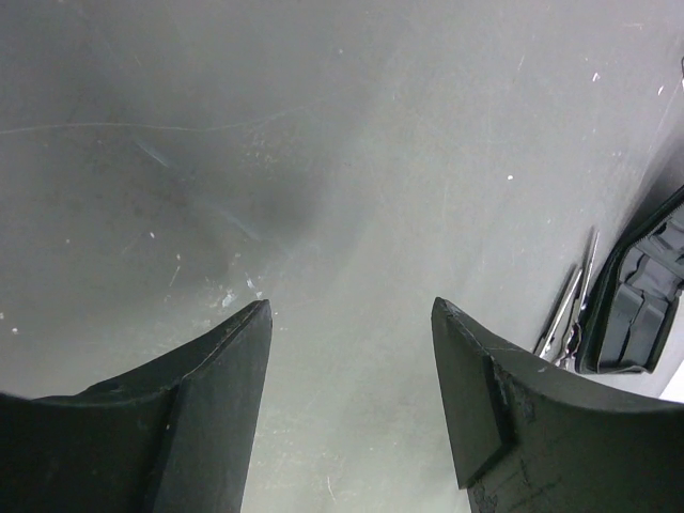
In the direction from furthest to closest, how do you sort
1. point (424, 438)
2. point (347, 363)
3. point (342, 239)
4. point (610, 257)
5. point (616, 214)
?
point (610, 257) → point (616, 214) → point (424, 438) → point (347, 363) → point (342, 239)

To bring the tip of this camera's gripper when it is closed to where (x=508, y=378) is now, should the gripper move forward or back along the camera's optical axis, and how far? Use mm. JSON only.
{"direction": "back", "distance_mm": 69}

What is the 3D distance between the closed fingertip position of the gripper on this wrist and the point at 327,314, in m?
0.050

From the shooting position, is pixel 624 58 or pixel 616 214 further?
pixel 616 214

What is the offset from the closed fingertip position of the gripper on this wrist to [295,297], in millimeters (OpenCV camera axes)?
(-24, -1, 33)

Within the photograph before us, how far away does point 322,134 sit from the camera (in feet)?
0.520

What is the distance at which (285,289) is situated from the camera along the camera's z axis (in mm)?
178

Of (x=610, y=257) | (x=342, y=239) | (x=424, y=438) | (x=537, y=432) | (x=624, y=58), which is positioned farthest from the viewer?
(x=610, y=257)

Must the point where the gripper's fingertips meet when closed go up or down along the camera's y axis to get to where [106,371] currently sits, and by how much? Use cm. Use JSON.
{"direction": "down", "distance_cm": 2.1}

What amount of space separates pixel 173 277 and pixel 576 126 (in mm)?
242

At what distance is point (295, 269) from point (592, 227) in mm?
253

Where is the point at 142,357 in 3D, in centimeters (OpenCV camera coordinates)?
(-7.6, 3.7, 15.3)

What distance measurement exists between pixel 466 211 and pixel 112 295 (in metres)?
0.171

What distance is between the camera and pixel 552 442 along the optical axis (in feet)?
0.197

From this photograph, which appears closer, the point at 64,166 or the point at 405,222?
the point at 64,166

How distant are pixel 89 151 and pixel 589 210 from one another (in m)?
0.311

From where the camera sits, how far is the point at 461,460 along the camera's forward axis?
110 mm

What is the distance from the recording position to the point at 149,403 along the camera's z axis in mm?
63

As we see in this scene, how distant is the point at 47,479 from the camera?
0.047 meters

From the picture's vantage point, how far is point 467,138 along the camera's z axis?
0.669 feet

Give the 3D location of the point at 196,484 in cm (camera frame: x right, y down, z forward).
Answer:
(-3.0, 4.4, 8.1)

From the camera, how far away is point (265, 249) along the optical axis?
0.540 feet

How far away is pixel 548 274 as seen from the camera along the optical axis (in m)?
0.306

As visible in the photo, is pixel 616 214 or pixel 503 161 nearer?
pixel 503 161

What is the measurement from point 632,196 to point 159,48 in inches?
14.00

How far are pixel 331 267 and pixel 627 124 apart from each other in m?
0.243

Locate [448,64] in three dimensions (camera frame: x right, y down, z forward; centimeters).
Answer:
(4.4, -8.3, 17.9)
